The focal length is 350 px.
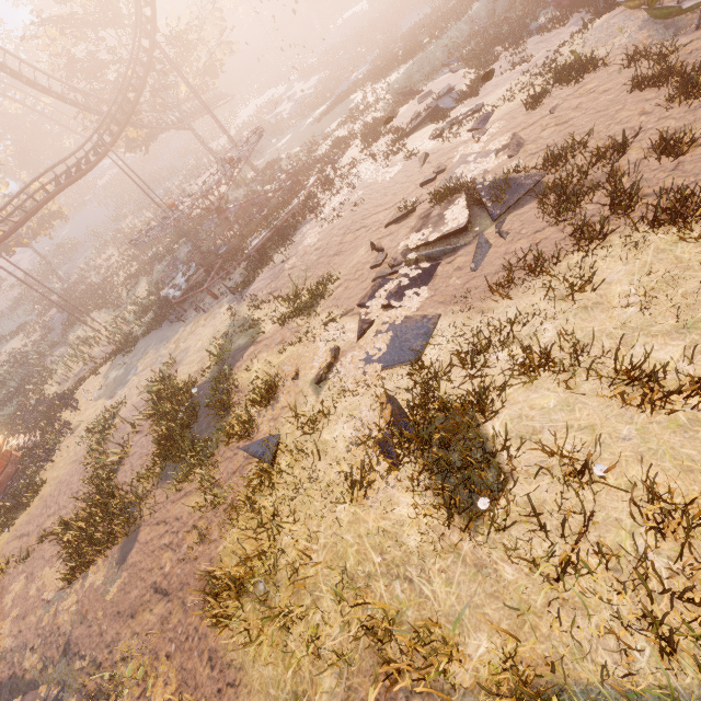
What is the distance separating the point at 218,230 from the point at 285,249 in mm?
10825

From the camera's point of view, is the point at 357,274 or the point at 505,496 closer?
the point at 505,496

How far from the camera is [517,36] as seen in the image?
1669 centimetres

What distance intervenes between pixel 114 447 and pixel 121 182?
67.6 m

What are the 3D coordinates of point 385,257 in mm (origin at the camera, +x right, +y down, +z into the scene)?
(1067, -2863, 10844)

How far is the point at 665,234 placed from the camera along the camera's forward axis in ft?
19.4

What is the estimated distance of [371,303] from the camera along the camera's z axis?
9617 millimetres

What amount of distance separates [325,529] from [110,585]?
6314mm

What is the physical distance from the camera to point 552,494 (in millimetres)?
4215

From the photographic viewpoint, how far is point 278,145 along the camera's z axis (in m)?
39.1

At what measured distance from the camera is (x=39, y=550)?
11164 millimetres

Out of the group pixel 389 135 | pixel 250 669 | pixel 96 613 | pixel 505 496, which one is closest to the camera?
pixel 505 496

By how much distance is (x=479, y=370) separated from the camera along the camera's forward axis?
6195 mm

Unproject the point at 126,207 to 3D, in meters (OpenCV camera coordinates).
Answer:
(-31.45, -20.07, 49.22)

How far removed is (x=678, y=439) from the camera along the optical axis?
4105 millimetres

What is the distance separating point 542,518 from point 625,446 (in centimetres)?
138

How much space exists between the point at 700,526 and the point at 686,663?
4.08 feet

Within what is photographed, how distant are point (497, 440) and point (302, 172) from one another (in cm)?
2447

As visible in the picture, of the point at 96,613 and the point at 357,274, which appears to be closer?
the point at 96,613

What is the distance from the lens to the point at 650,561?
3297 millimetres

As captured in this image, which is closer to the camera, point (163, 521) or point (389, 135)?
point (163, 521)

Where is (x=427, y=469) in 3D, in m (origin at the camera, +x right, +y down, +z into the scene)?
(1.14, 1.76, 5.19)

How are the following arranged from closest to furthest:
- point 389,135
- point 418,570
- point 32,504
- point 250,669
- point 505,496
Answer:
point 418,570
point 505,496
point 250,669
point 32,504
point 389,135
